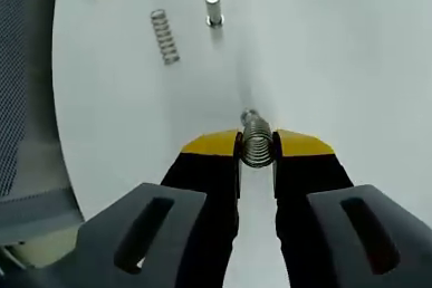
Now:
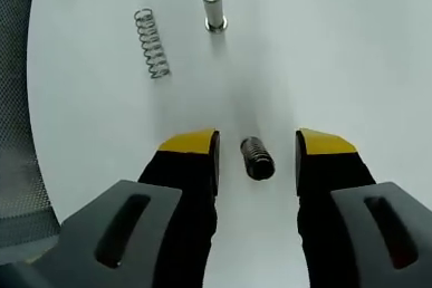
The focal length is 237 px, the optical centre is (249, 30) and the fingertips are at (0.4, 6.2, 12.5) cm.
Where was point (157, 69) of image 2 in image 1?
[170, 57]
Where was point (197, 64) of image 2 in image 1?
[200, 53]
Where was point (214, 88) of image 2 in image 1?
[215, 74]
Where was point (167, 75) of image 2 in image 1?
[177, 61]
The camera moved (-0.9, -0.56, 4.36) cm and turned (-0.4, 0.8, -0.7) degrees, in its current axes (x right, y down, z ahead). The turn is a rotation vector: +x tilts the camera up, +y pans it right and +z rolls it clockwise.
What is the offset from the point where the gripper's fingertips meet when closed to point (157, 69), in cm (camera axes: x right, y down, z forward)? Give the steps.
In image 1: (170, 57)
Lens distortion: small
Without the rotation = (170, 57) rotated by (0.4, -0.8, 0.7) degrees = (166, 54)
Disparity in y = 54 - 69 = -15 px
Pixels from centre = 54 - 30 = 24 px
Depth = (focal length · move down - pixels from centre · move ahead) / disparity = (237 · (-0.56) - 24 · 4.36) / (-15) = (-132.72 - 104.64) / (-15) = -237.36 / (-15) = 15.8 cm
Right of the camera ≈ -6.5 cm
Down from the camera ≈ 2.8 cm
Offset = (right, down, depth) - fingertips = (-6.5, 2.8, 15.8) - (0.4, 6.2, 12.5) = (-6.9, -3.4, 3.3) cm
Between the fingers? no
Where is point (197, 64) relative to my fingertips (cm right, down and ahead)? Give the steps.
In image 1: (200, 53)
Lens distortion: small
Without the rotation = (200, 53) rotated by (0.4, -0.8, 0.7) degrees = (196, 51)
Disparity in y = 51 - 64 = -13 px
Pixels from centre = 51 - 30 = 21 px
Depth = (focal length · move down - pixels from centre · move ahead) / disparity = (237 · (-0.56) - 21 · 4.36) / (-13) = (-132.72 - 91.56) / (-13) = -224.28 / (-13) = 17.3 cm
Right of the camera = (x - centre x) · depth / focal length = (197 - 249) · 17.3 / 237 = -3.8 cm
Down from the camera = (y - centre y) · depth / focal length = (64 - 30) · 17.3 / 237 = 2.5 cm
Offset = (right, down, depth) - fingertips = (-3.8, 2.5, 17.3) - (0.4, 6.2, 12.5) = (-4.2, -3.7, 4.8) cm
Between the fingers? no
